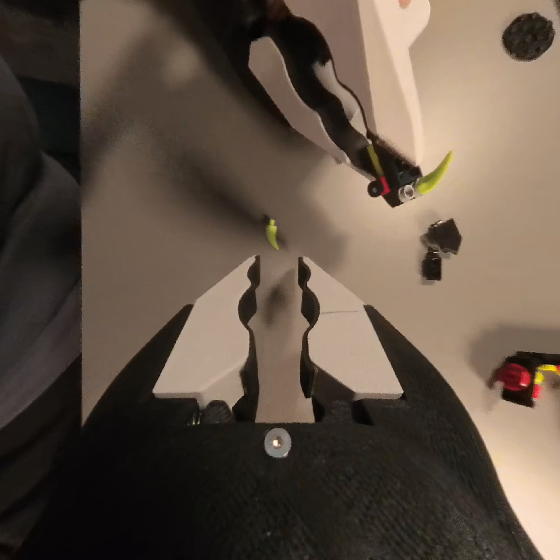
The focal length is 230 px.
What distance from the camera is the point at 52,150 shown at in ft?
0.952

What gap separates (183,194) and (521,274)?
0.788ft

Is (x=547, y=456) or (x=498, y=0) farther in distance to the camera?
(x=498, y=0)

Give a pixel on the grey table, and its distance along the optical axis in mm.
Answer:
[151,212], 168 mm

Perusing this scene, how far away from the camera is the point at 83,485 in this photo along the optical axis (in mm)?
47

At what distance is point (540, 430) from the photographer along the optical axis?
15.1 centimetres

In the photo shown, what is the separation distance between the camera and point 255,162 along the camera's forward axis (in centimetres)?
16.9

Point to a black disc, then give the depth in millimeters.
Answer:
(528, 36), 165 millimeters

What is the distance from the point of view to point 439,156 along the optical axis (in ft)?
0.544

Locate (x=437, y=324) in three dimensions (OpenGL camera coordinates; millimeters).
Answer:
(106, -30, -158)

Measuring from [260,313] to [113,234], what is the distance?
0.119 metres

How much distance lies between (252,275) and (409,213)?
4.77 inches

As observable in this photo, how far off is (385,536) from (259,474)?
2.3cm

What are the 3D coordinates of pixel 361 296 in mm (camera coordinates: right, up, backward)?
(56, -11, -161)

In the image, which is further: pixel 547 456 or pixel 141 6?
pixel 141 6

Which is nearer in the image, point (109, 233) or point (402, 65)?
point (402, 65)

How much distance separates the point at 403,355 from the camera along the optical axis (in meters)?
0.074

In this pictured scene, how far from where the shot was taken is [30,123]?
19.7 cm

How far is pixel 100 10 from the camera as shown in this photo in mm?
179
